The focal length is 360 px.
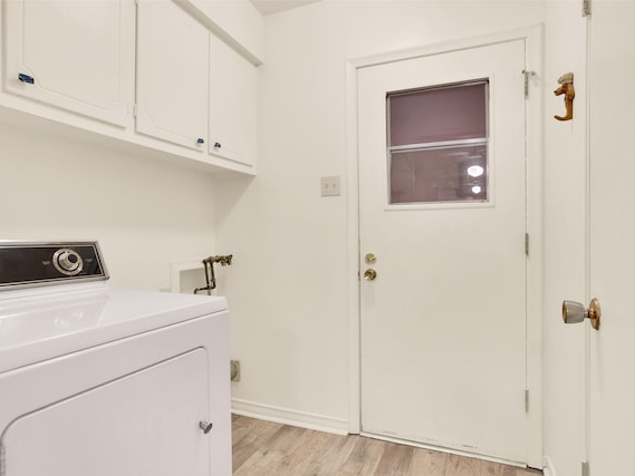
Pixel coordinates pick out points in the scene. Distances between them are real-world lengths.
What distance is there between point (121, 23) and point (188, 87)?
0.38 m

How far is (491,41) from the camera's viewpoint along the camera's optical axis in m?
1.77

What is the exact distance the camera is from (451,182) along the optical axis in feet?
6.17

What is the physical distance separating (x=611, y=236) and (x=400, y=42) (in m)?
1.56

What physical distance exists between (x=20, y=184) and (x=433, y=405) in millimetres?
2095

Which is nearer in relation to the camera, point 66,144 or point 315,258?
point 66,144

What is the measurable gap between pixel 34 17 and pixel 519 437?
2534 mm

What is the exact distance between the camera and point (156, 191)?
1.91 m

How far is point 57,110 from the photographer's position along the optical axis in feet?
3.88

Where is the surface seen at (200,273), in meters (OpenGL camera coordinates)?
(-0.74, -0.23, -2.28)

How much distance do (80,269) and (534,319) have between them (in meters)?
1.94

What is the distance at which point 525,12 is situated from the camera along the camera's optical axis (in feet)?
5.63

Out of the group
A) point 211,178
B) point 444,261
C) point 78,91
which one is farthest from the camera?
point 211,178

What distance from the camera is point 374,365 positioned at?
200 cm

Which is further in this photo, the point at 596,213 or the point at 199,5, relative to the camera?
the point at 199,5

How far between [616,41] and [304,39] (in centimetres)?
174

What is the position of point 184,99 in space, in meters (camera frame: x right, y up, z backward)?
(-0.62, 0.65, -1.69)

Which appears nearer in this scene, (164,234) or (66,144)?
(66,144)

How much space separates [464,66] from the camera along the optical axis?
6.01 ft

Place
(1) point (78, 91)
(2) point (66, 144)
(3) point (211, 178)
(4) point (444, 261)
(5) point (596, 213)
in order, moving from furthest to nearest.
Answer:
(3) point (211, 178) > (4) point (444, 261) > (2) point (66, 144) > (1) point (78, 91) > (5) point (596, 213)

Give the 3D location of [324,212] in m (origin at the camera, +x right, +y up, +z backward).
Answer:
(0.04, 0.15, -2.09)

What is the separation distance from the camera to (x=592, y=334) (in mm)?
951

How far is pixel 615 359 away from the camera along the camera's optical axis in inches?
30.2
